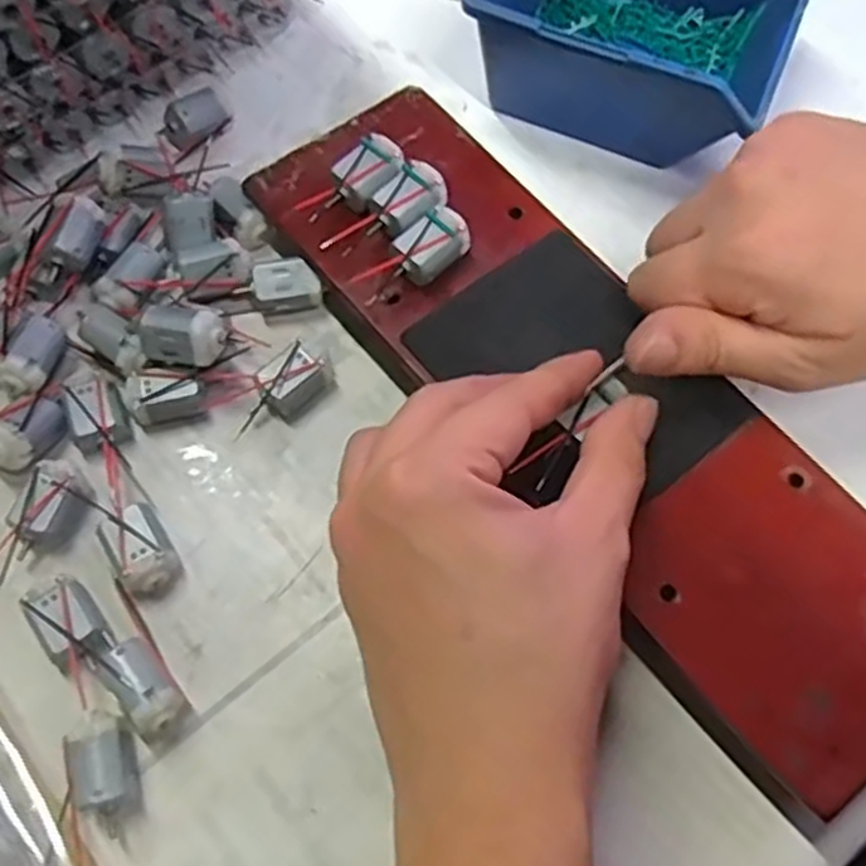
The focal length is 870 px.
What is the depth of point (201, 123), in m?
0.35
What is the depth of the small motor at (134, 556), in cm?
29.3
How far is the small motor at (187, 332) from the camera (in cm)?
30.7
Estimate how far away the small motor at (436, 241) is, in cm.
31.5
